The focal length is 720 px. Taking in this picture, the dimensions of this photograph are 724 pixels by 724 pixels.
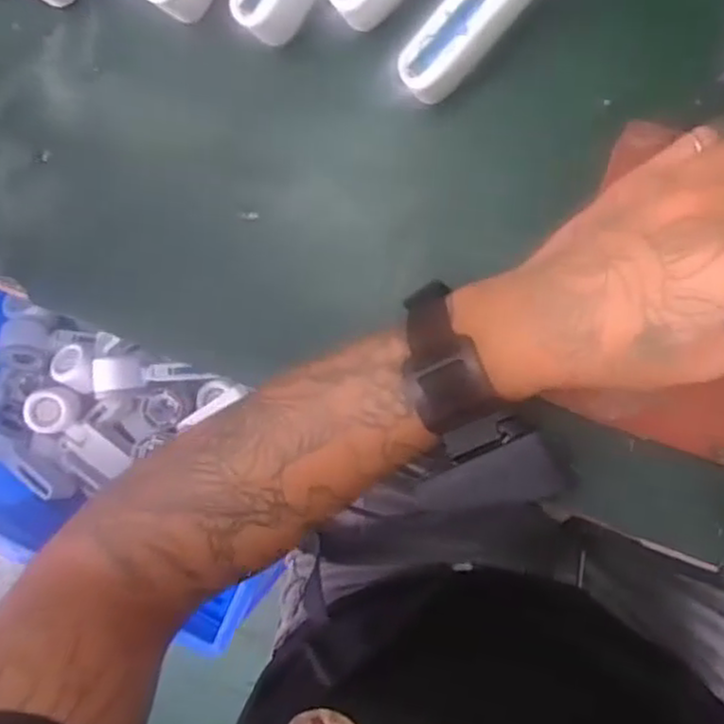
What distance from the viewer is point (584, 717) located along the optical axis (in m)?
0.439

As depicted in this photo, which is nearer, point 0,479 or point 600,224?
point 600,224

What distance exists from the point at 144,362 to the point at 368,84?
1.943ft

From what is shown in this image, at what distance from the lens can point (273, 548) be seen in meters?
0.348

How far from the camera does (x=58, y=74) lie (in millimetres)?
423

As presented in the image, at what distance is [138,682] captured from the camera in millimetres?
324

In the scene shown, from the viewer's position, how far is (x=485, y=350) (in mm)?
304

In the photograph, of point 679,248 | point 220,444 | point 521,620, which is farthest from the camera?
point 521,620

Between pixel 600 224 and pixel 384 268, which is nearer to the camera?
pixel 600 224

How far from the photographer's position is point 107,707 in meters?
0.306

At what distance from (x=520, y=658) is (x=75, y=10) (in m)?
0.475

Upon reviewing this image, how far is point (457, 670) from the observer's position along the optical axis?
0.454 meters

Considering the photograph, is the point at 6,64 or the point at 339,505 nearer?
the point at 339,505

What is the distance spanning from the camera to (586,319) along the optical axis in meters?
0.291

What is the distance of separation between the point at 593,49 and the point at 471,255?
0.413 feet

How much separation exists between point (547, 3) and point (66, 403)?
73.9 centimetres

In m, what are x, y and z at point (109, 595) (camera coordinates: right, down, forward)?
(-0.106, 0.100, 0.328)

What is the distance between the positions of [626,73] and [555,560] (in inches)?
13.24

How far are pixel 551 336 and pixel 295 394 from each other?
0.119 meters

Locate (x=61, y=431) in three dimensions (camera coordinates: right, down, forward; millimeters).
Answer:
(-355, 80, 916)

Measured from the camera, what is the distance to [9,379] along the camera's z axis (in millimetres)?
939

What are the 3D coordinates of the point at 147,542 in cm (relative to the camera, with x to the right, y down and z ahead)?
(-9.3, 7.9, 33.6)

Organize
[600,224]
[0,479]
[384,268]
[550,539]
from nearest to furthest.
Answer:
[600,224] → [384,268] → [550,539] → [0,479]
